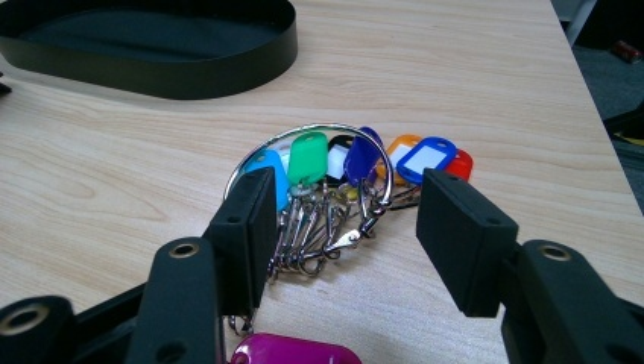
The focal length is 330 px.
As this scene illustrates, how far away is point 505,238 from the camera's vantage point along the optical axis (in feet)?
0.230

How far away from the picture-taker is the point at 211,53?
297mm

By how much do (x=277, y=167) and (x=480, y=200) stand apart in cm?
11.8

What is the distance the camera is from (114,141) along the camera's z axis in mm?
212

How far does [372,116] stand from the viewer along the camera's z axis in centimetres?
22.7

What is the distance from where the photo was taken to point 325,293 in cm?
14.0

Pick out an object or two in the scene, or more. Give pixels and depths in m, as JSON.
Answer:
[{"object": "magenta tag", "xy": [293, 349], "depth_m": 0.116}]

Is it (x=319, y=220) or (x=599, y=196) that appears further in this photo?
(x=599, y=196)

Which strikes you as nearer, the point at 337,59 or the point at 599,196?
the point at 599,196

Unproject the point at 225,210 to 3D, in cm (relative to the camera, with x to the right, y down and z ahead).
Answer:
(-2.3, 0.7, 7.9)

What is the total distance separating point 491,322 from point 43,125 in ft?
0.962

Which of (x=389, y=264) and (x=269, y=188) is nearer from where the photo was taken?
(x=269, y=188)

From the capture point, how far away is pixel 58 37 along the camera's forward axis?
0.330m

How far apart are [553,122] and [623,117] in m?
1.179

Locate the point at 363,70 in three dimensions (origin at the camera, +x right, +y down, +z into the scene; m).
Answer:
(0.035, -0.092, 0.271)

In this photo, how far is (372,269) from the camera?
5.79 inches

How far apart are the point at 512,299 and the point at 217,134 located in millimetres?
192

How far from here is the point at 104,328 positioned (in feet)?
0.208
